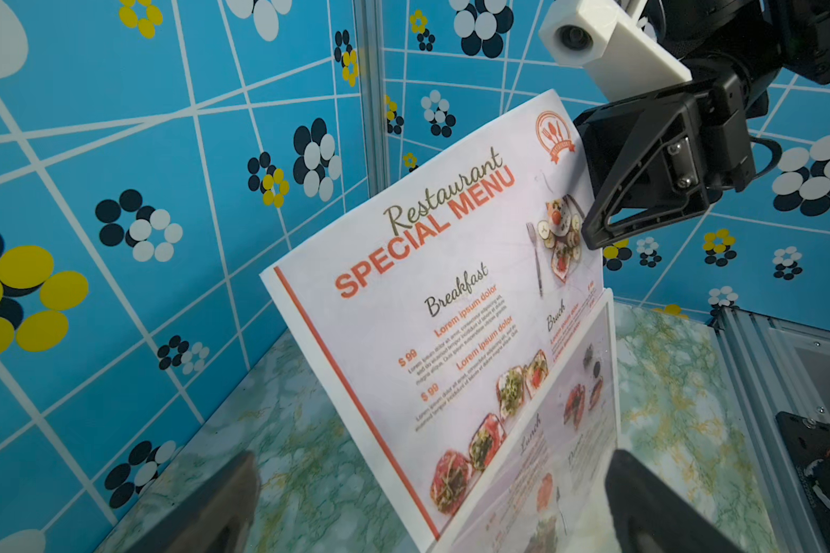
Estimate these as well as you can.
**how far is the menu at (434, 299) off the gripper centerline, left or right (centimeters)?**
0.4 centimeters right

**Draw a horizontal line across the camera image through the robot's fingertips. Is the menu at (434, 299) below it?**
no

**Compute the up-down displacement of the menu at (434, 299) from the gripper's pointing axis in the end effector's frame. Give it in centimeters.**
0.9 centimeters up

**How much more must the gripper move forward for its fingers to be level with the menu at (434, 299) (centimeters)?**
about 6.8 centimeters

